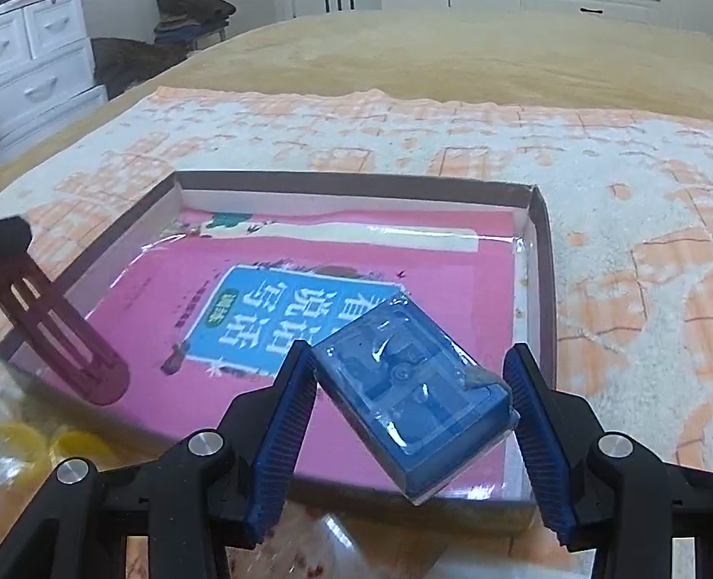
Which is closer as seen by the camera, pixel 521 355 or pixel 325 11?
pixel 521 355

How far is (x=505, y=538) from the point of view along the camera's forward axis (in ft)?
0.54

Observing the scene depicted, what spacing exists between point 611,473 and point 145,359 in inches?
10.30

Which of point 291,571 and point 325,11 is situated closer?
point 291,571

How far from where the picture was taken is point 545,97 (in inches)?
21.94

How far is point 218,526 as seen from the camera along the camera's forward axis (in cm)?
6.9

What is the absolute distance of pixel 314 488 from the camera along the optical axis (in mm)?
165

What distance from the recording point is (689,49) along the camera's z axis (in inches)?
34.17

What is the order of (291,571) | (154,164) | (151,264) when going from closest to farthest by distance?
(291,571)
(151,264)
(154,164)

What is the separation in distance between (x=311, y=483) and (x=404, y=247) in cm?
19.4

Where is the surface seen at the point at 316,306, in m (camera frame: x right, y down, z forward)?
(-0.024, 0.010, 0.281)

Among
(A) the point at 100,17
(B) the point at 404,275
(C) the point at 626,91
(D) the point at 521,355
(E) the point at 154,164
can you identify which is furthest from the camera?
(A) the point at 100,17

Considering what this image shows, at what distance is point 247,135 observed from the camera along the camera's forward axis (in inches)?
20.55

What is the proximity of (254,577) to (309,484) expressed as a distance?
1.79 inches

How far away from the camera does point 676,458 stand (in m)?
0.17

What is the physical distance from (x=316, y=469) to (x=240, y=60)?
3.146 feet

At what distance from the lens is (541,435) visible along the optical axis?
0.08 meters

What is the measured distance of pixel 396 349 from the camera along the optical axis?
0.11 meters

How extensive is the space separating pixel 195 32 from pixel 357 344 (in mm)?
2383

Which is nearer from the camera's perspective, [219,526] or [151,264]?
[219,526]

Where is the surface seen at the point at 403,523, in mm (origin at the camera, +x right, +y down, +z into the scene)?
(16, 95, 172)

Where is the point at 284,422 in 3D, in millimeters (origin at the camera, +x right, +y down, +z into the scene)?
(-15, 27, 93)

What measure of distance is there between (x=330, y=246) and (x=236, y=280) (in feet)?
0.23
